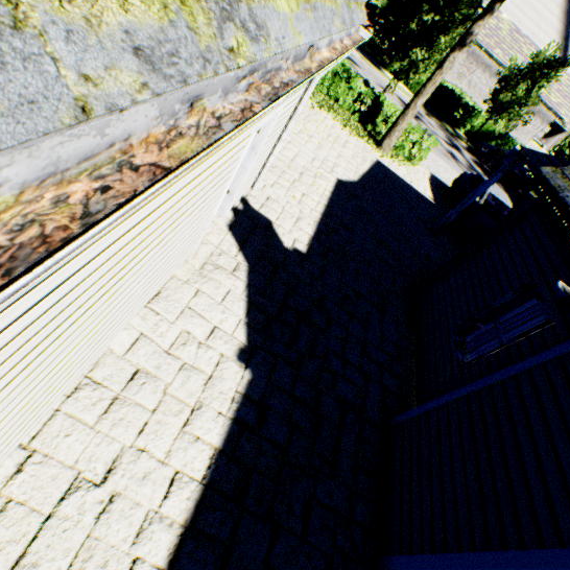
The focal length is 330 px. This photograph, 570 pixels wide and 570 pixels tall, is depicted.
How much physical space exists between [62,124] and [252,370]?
427cm

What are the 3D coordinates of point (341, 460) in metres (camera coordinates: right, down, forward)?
(0.80, 2.48, 4.63)

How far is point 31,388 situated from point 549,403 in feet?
15.6

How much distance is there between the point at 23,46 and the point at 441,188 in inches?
679

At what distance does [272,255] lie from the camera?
6534 mm

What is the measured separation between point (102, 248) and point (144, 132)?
3.71 ft

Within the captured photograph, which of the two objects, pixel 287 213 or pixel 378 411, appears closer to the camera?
pixel 378 411

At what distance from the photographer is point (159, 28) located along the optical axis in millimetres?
1156

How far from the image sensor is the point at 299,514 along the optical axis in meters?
3.91

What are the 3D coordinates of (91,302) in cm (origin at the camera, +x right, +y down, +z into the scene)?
(-147, 13, 252)

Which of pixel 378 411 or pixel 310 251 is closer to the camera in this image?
pixel 378 411

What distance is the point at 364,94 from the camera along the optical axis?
14294mm

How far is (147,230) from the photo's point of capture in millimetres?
2720

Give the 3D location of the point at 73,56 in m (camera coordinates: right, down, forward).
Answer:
(-0.53, -0.57, 0.86)

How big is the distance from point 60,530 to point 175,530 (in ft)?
3.31

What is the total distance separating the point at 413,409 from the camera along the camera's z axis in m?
5.11

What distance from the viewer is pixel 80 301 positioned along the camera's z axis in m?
2.31

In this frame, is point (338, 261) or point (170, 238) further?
point (338, 261)

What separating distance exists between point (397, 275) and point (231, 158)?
5973 millimetres

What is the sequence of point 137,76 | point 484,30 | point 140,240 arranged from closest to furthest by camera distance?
point 137,76
point 140,240
point 484,30

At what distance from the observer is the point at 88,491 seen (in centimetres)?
308

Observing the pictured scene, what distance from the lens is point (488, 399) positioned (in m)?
4.11

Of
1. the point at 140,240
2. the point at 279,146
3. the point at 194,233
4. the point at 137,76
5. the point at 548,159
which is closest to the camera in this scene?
the point at 137,76
